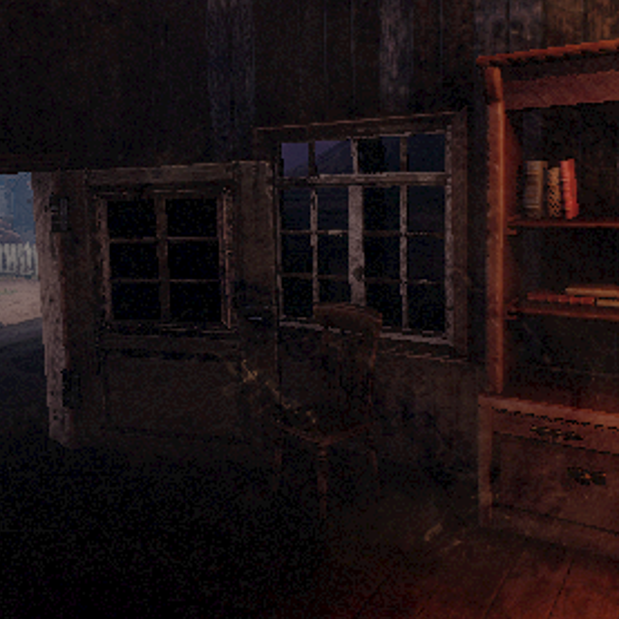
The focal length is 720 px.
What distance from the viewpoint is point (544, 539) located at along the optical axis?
4.51 metres

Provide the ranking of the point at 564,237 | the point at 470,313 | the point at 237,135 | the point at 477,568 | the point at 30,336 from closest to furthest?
the point at 477,568 < the point at 564,237 < the point at 470,313 < the point at 237,135 < the point at 30,336

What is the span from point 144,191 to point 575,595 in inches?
134

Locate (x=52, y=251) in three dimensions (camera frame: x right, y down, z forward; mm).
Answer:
(-1980, -449, 5191)

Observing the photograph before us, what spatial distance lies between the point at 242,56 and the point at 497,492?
3.47 meters

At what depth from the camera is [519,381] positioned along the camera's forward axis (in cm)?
471

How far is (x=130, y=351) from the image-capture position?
5243 mm

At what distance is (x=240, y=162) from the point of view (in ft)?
15.7

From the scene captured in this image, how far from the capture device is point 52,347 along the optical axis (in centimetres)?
539

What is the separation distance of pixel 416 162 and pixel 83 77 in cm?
5772

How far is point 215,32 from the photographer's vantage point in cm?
548

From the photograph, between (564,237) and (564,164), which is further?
(564,237)

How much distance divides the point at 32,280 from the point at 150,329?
16.0m

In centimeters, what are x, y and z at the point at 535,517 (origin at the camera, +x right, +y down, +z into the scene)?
(119, 114, 453)

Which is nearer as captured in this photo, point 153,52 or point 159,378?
point 159,378

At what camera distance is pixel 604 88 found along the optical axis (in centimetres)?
400

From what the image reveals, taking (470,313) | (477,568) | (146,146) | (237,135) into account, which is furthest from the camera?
(146,146)

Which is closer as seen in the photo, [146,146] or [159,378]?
[159,378]

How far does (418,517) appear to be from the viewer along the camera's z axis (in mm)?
4697

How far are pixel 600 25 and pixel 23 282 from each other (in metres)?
17.8

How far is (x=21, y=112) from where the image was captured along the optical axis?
15.6 ft

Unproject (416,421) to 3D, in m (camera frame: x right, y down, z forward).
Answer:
(0.67, 0.75, 5.35)

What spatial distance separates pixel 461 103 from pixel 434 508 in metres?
2.54
